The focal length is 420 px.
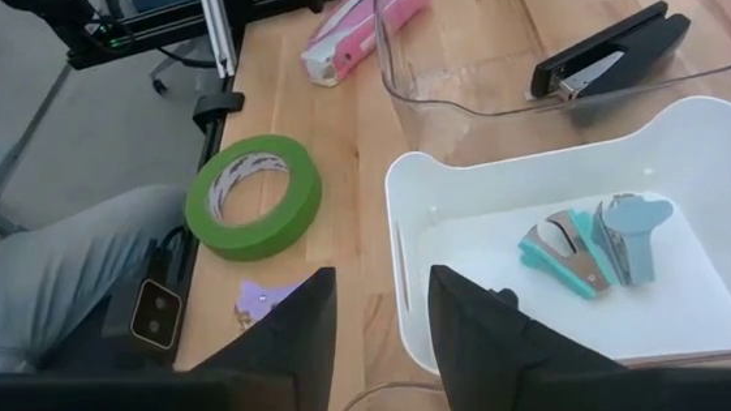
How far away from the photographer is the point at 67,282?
0.643 meters

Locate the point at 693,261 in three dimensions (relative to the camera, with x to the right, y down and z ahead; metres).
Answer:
(0.201, 0.034, 0.264)

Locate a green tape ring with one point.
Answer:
(256, 197)

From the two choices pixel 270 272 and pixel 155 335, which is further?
pixel 270 272

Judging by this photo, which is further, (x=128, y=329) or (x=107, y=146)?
(x=107, y=146)

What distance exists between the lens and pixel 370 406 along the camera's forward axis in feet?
0.858

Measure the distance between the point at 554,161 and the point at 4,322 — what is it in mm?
764

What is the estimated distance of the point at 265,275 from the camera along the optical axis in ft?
1.092

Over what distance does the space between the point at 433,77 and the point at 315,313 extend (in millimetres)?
379

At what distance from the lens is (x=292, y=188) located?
0.346 m

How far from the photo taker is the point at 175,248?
354 millimetres

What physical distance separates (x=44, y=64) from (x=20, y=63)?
10.55 inches

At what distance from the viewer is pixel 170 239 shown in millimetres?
355

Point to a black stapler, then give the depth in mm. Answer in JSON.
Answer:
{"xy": [610, 52], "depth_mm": 347}

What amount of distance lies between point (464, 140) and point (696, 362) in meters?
0.162

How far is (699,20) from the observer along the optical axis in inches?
14.92

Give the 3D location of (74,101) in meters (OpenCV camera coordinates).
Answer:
(-1.616, -0.580, 2.251)

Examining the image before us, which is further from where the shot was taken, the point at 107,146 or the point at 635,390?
the point at 107,146

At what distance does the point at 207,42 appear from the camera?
1.872 ft
